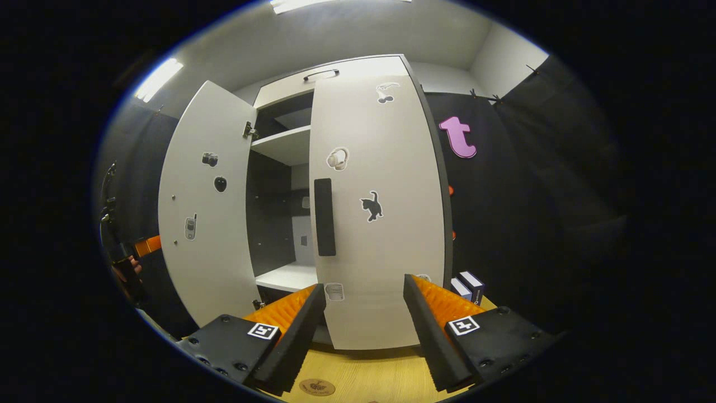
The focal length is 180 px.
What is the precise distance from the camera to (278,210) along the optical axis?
0.625 meters

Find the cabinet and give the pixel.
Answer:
(358, 66)

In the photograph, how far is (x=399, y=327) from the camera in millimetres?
301

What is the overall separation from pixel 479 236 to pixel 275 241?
90.9 centimetres

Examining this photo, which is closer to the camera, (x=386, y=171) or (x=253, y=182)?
(x=386, y=171)

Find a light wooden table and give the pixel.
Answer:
(358, 375)

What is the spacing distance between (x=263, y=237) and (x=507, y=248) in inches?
44.81

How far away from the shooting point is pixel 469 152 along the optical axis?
760mm

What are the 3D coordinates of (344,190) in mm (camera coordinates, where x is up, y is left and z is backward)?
(33, 26, -339)

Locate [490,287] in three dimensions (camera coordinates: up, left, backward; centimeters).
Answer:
(-52.7, -74.7, -70.4)

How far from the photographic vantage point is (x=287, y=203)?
69.0cm

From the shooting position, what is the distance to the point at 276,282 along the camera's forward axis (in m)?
0.420

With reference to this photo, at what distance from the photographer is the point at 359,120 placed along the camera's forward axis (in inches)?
13.76

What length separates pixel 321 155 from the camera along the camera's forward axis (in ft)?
1.168

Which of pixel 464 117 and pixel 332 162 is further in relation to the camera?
pixel 464 117

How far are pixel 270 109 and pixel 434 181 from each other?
0.570 meters

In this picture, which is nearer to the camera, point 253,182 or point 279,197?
point 253,182

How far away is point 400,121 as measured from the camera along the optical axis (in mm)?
332

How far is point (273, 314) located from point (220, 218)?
14.64 inches

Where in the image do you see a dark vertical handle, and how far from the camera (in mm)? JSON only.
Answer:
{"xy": [324, 217], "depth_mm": 311}
